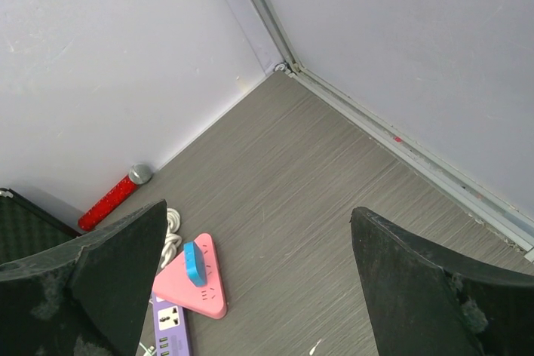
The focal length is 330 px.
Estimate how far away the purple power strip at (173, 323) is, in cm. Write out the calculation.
Physical size ≈ 5.2 cm
Opposite edges: (154, 325), (185, 323)
Apparent size = sqrt((185 - 154)^2 + (325 - 323)^2) = 31 px
Depth = focal length * physical size / apparent size = 330 * 5.2 / 31 = 55.4 cm
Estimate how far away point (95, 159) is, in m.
0.758
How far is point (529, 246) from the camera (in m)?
0.411
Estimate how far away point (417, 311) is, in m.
0.085
